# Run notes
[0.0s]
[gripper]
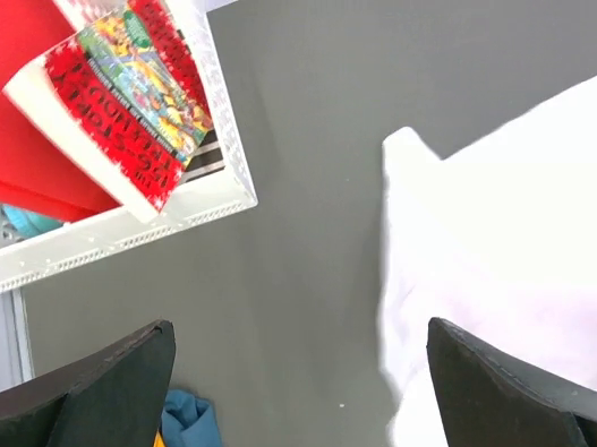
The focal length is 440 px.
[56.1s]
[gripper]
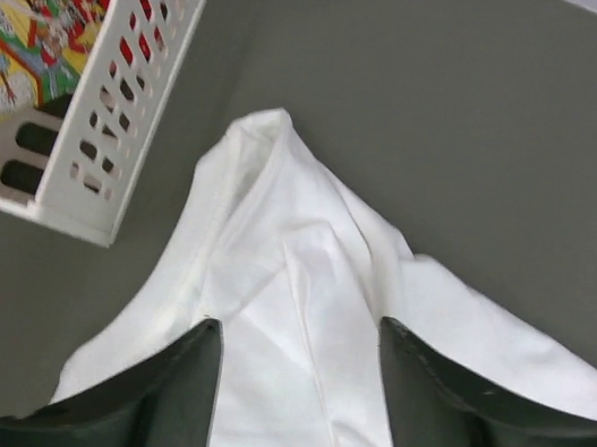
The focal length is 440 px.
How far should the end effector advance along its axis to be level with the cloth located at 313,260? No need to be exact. About 9 centimetres, forward only.
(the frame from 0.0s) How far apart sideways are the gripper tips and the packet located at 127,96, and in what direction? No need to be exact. 14 centimetres left, more or less.
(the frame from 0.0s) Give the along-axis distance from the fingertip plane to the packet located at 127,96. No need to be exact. The packet located at 127,96: 26 centimetres.
